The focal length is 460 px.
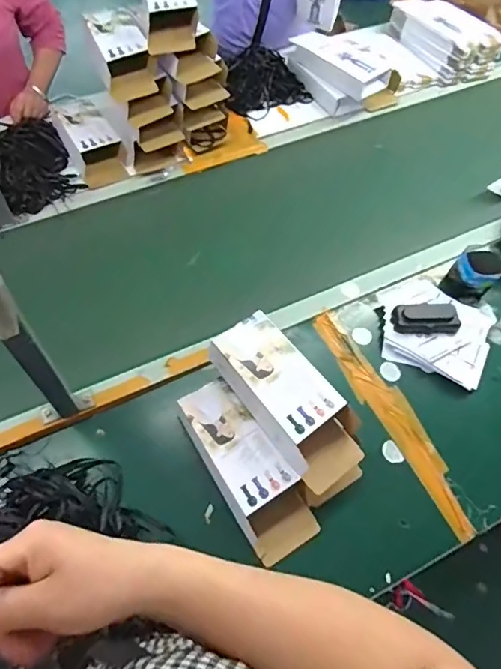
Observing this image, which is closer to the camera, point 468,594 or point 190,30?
point 190,30

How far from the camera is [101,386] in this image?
29.25 inches

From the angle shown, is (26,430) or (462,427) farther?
(462,427)

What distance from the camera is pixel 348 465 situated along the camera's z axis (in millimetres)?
674

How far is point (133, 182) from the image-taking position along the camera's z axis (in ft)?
3.266

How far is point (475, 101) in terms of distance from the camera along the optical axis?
123.4cm

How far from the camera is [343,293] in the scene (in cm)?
87.8

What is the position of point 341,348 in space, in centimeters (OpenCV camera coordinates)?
(15.6, 2.2, 82.3)

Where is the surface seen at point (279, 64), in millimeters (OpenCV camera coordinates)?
(75, -701, 1167)

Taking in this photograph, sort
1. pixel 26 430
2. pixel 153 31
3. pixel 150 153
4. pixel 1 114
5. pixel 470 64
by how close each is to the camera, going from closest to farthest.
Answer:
pixel 26 430 → pixel 153 31 → pixel 150 153 → pixel 1 114 → pixel 470 64

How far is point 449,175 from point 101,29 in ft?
2.789

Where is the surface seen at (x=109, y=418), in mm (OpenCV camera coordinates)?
(-229, 135, 741)

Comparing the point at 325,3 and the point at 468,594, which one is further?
the point at 468,594

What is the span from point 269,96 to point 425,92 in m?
0.420

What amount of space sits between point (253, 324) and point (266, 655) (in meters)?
0.462

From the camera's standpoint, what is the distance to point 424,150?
115.3cm

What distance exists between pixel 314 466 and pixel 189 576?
15.41 inches

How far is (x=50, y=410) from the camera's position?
711 mm

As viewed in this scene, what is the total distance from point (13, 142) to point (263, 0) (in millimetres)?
745

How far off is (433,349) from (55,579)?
2.280 ft

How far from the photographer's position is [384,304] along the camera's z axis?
0.864 meters

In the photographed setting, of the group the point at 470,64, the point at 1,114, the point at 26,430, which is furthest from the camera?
the point at 470,64

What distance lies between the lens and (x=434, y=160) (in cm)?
113.4
